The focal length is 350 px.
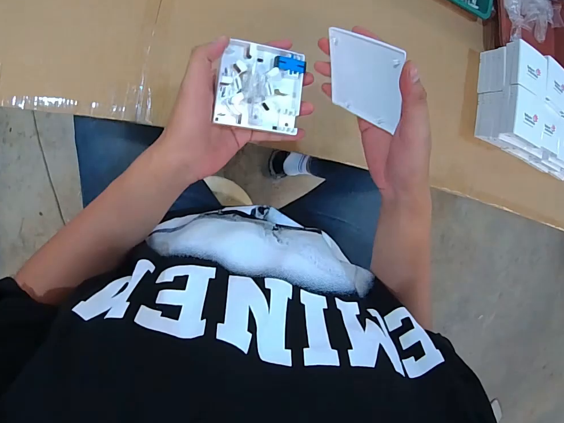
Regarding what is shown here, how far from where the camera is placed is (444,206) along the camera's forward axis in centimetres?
139.9

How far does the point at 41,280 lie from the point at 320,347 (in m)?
0.27

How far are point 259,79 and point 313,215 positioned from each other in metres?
0.30

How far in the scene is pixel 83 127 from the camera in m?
0.51

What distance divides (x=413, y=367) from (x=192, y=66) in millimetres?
332

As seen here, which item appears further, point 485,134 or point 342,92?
point 485,134

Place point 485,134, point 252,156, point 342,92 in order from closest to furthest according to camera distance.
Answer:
point 342,92 < point 485,134 < point 252,156

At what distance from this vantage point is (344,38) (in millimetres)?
298

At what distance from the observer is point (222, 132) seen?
34.5 cm

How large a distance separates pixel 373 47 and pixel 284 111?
0.12 metres

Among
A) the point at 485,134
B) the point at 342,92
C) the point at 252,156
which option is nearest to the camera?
the point at 342,92

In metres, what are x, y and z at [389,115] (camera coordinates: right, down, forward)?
(0.104, -0.089, 0.313)

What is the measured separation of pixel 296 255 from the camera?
1.126 feet

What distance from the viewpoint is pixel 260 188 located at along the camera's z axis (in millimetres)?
1281

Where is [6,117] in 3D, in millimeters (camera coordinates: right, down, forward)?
(-1054, -380, 1019)

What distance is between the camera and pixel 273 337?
0.25 meters

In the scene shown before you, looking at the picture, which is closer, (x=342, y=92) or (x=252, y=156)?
(x=342, y=92)

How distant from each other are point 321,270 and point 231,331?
136mm

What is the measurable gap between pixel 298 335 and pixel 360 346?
5.1 cm

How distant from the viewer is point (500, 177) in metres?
0.64

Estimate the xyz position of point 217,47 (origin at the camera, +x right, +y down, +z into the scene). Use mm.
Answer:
(-53, -146, 284)

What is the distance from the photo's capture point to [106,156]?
476 millimetres
